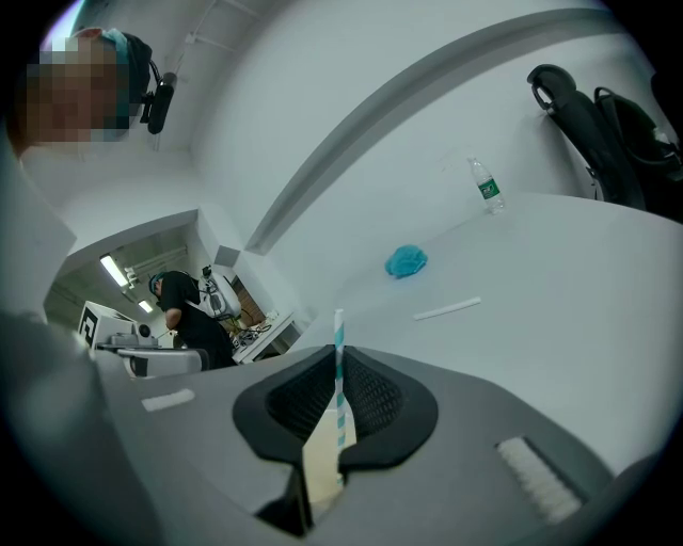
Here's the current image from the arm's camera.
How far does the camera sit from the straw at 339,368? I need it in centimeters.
10.0 centimeters.
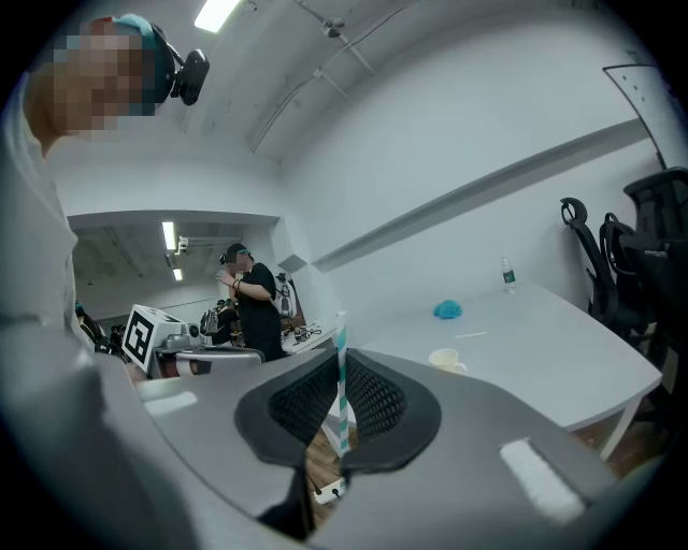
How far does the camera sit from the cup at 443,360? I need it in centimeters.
39.3 centimeters.
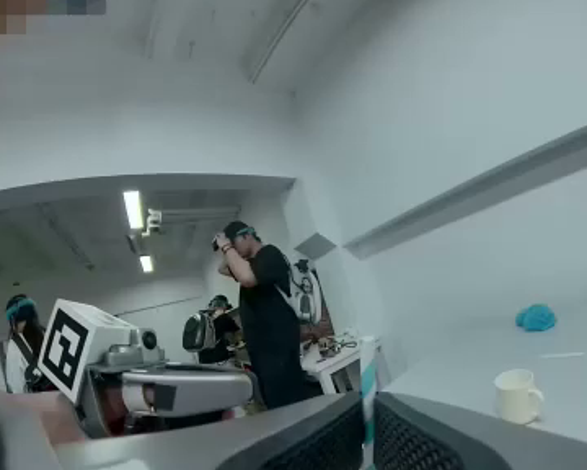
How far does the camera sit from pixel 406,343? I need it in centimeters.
156.1 centimeters.
